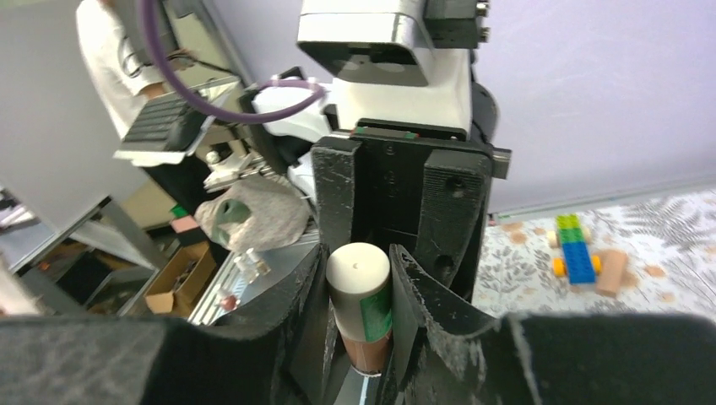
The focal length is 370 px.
**Tell me if the polish bottle located at (365,330) is nearer to the camera than 0.08 m.**
Nope

**Compared with pixel (59,207), is pixel (656,305) closer to the camera?**
Yep

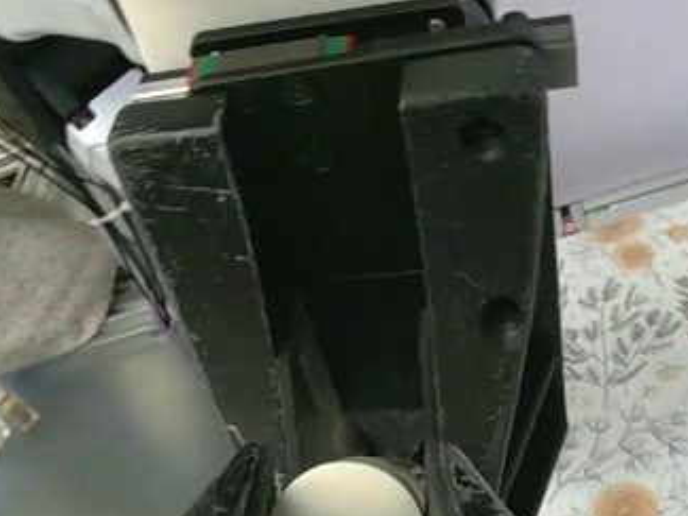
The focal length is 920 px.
**Tell me if pixel (217,79) is nearer to the camera than 0.076 m.**
Nope

**Compared with pixel (604,508), is pixel (551,37) closer to the camera?**
Yep

